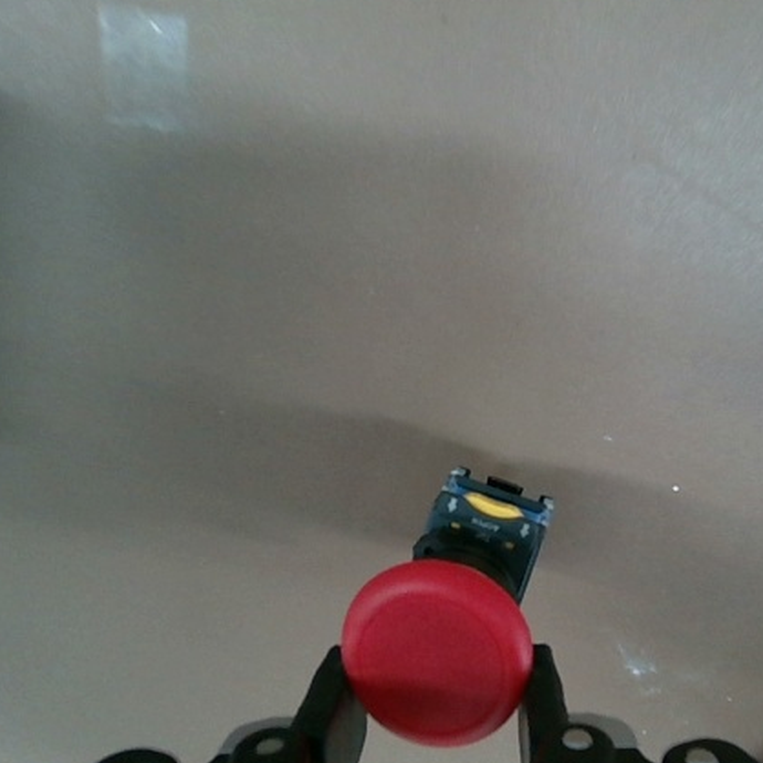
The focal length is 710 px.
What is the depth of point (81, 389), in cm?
23.1
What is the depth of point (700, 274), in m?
0.208
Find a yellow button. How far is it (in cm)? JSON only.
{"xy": [499, 510], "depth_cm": 17.6}
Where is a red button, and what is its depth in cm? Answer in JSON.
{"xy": [437, 643], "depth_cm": 13.9}
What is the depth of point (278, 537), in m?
0.245
